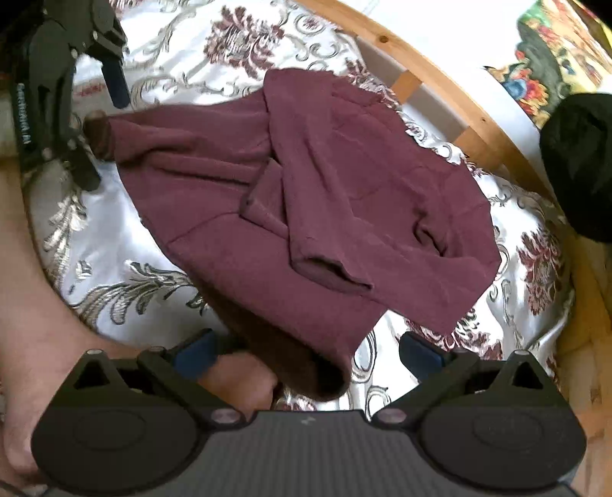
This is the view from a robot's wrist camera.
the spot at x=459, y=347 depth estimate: 0.297 m.
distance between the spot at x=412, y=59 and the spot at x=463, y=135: 0.206 m.
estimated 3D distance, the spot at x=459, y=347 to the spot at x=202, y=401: 0.319 m.
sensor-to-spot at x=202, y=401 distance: 0.061 m.
